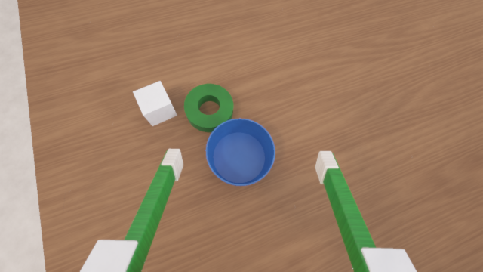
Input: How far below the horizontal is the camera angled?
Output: 70°
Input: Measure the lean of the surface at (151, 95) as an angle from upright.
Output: 90°
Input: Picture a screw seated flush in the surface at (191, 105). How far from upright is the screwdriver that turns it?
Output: 0°
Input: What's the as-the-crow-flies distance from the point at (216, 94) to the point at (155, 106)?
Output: 8.8 cm
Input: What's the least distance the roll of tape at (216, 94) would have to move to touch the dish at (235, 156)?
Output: 0.8 cm
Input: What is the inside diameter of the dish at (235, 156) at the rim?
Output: 8.5 cm
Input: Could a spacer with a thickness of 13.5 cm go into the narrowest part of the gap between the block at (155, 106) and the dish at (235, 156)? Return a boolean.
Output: False
